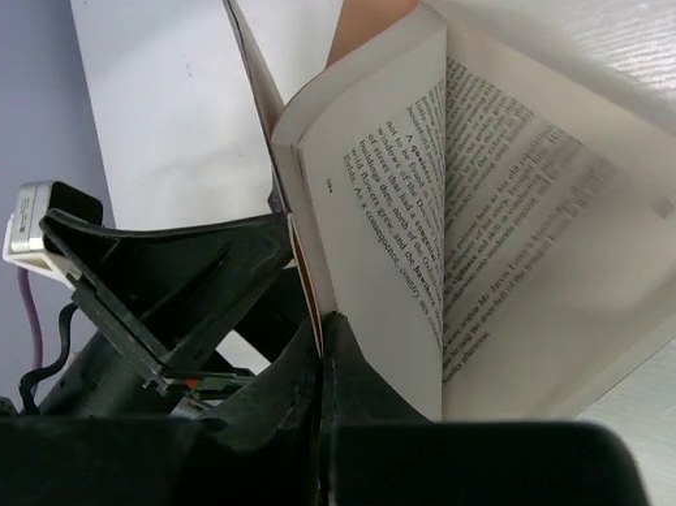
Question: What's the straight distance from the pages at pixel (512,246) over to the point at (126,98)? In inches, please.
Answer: 16 in

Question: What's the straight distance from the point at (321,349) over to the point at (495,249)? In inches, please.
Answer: 6 in

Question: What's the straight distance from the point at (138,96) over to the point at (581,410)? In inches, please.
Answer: 18 in

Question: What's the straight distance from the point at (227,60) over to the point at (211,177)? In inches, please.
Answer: 4 in

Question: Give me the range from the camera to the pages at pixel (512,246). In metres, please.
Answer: 0.24 m

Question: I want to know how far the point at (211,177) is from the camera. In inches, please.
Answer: 17 in

